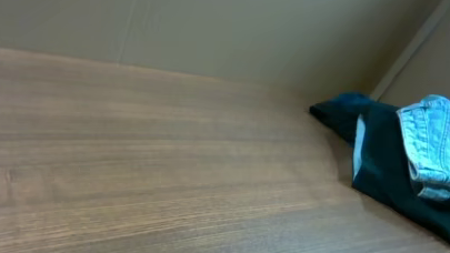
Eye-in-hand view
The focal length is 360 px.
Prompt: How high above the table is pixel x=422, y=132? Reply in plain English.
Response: It's 10.8 cm up.

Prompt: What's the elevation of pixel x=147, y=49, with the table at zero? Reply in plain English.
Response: Its height is 3.4 cm.

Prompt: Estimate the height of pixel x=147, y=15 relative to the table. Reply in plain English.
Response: It's 9.0 cm up.

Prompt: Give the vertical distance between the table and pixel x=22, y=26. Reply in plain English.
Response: Its height is 3.6 cm.

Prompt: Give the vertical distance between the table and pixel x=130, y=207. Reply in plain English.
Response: It's 0.0 cm up.

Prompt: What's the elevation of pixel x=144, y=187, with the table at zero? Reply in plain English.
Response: It's 0.0 cm up.

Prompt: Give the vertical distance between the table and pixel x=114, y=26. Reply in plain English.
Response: Its height is 6.1 cm.

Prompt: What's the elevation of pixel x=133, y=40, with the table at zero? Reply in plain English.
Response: It's 4.4 cm up.

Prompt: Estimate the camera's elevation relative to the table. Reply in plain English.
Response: It's 25.3 cm up.

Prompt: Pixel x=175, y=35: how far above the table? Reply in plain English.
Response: Its height is 6.8 cm.

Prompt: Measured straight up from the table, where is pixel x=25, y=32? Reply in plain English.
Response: It's 2.8 cm up.

